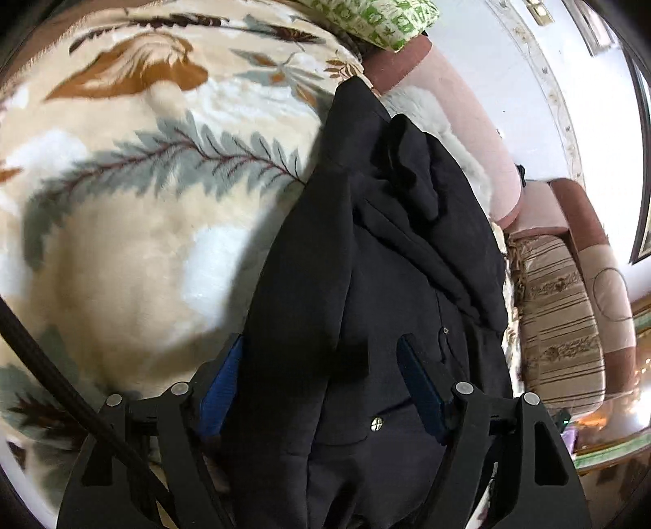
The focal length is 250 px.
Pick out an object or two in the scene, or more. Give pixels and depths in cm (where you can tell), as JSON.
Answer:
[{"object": "pink headboard", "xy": [467, 118], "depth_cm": 52.5}, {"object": "pale fur collar", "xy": [443, 134]}, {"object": "leaf-patterned blanket", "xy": [134, 227], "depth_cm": 10.3}, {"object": "striped cushion", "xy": [561, 321]}, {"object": "large black coat", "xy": [390, 260], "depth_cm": 21.1}, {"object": "green checked quilt", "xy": [378, 20]}]

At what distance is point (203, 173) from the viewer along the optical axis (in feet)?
0.42

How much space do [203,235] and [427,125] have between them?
0.38 metres

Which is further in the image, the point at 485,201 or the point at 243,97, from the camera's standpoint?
the point at 485,201

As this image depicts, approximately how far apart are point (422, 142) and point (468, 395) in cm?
25.2

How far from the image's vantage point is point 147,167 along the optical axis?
11.2 cm

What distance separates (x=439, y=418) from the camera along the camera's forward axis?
6.5 centimetres

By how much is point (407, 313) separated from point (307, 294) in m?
0.12

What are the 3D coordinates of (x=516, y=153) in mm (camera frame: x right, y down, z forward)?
(855, -527, 774)

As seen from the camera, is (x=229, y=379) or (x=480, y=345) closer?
(x=229, y=379)

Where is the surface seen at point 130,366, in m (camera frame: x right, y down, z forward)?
(-0.093, 0.045, 0.087)

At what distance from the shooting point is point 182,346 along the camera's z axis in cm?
10.5

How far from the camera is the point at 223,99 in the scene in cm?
16.2

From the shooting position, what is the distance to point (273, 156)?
0.574ft

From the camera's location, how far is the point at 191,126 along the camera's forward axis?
0.415 feet

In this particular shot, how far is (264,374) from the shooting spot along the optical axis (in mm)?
100

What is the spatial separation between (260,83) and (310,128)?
7.9 centimetres

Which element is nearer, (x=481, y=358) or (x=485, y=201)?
(x=481, y=358)
